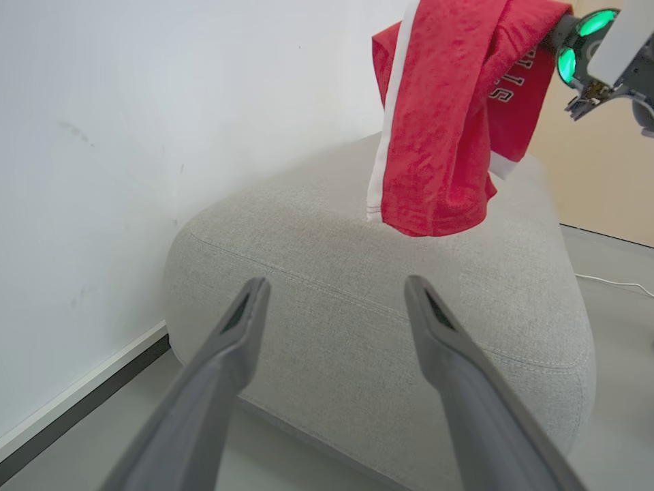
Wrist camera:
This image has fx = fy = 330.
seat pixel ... (370, 328)
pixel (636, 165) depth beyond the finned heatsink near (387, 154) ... finned heatsink not visible
